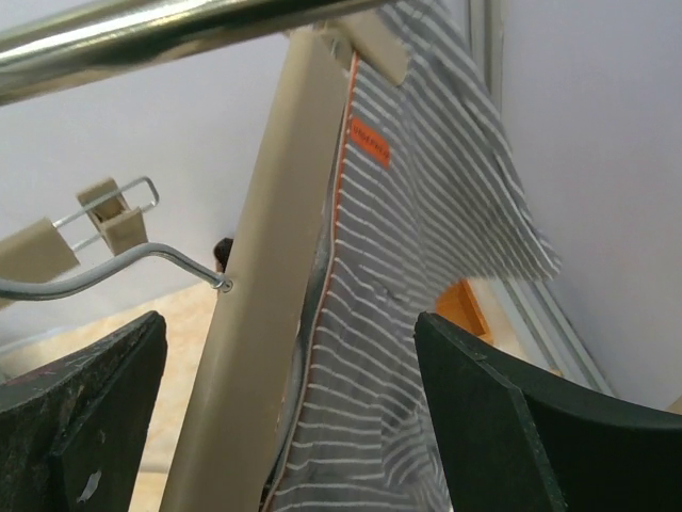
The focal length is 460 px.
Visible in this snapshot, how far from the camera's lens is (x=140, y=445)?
118 mm

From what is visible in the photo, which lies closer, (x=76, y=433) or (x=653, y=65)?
(x=76, y=433)

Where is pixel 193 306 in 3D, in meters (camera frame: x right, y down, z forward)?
(-0.247, 0.084, 0.752)

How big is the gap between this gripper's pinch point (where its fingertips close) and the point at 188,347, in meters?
0.619

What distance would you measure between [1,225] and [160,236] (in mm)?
213

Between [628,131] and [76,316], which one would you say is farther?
[76,316]

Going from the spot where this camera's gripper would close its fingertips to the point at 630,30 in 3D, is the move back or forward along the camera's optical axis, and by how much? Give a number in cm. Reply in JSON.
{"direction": "forward", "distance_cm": 21.1}

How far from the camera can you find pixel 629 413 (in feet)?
0.242

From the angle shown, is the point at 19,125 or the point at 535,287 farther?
the point at 535,287

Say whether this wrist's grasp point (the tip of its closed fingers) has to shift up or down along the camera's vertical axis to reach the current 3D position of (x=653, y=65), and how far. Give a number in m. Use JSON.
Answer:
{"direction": "up", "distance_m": 0.159}

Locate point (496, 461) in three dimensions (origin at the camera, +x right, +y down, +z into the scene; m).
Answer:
(0.031, 0.041, 0.093)

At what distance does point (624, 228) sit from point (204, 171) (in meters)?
0.493

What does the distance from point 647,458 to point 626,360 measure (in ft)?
1.805

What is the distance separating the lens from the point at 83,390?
0.283 ft

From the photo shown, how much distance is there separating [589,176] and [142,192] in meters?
0.544

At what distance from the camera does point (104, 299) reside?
0.762m

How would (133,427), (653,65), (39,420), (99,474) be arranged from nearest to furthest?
(39,420), (99,474), (133,427), (653,65)

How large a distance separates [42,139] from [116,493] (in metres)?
0.559

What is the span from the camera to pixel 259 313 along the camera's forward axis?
13.8cm

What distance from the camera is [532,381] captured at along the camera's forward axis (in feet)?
0.300

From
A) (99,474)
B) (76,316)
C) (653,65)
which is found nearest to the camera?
(99,474)

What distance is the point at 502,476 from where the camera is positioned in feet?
0.298

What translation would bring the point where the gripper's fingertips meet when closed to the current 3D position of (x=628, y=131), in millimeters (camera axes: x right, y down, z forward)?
(254, -125, 253)

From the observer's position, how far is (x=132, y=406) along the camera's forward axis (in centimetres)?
11.2

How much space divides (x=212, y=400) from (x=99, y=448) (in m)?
0.033

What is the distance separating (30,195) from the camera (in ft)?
1.900

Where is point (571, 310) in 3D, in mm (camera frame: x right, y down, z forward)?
(295, 71, 612)
